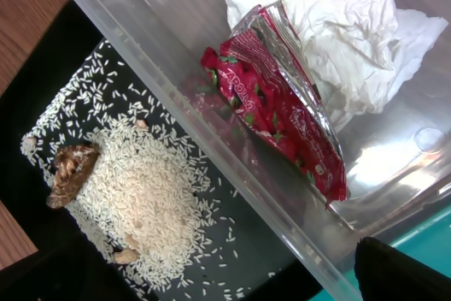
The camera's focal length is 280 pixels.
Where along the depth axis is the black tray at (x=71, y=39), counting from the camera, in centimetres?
22.8

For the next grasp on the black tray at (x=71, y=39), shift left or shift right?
left

